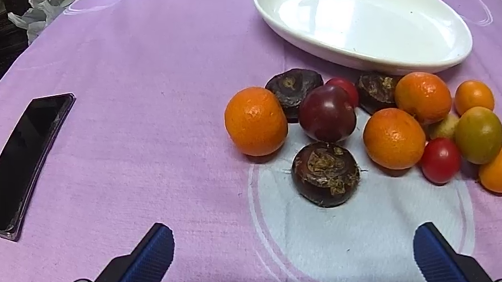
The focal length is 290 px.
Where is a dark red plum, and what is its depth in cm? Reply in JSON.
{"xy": [327, 113], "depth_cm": 18.3}
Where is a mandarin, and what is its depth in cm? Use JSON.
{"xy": [256, 121], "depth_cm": 17.5}
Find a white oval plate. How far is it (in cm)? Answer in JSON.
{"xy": [450, 61], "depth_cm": 23.0}
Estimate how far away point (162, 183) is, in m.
0.185
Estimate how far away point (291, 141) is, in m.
0.211
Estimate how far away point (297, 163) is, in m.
0.179
